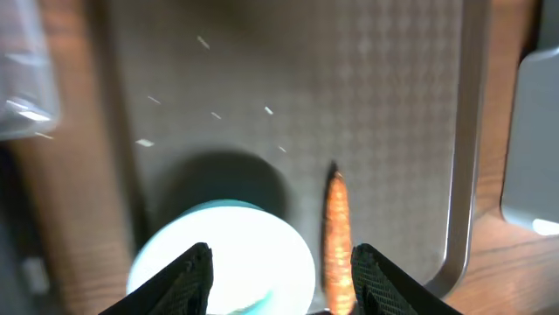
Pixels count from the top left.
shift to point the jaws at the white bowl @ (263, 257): Left by 2 centimeters, down by 11 centimeters.
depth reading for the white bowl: 24 centimeters.
